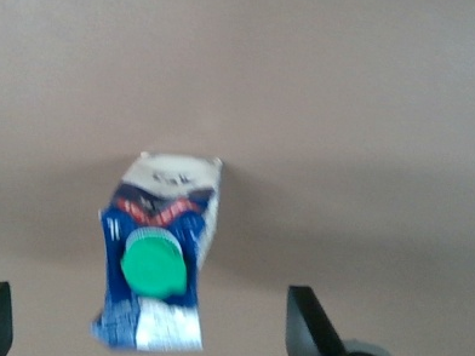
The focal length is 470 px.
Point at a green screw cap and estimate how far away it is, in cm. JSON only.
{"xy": [153, 260], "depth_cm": 24.2}
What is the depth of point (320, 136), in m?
0.423
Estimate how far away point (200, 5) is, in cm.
41.9
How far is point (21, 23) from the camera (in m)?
0.435
